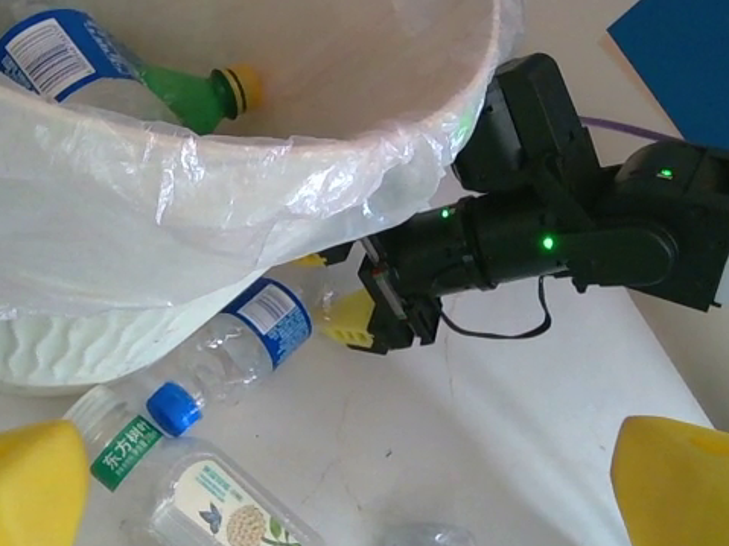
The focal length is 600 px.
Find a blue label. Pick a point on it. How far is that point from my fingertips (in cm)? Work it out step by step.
Where the fingertips would meet: pixel (348, 449), depth ≈ 9.4 cm
Blue label: pixel (268, 307), depth ≈ 39.5 cm
Forward = object depth - fingertip depth = 39.5 - 9.4 = 30.1 cm
Right of the fingertips ≈ -4.8 cm
Down from the fingertips ≈ 1.8 cm
Distance = √(forward² + right² + down²) = √(30.1² + (-4.8)² + 1.8²) = 30.5 cm
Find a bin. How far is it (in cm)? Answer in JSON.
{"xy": [31, 228], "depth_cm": 14.6}
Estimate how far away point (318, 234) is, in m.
0.175
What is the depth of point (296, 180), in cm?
14.0
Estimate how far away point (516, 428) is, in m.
0.522
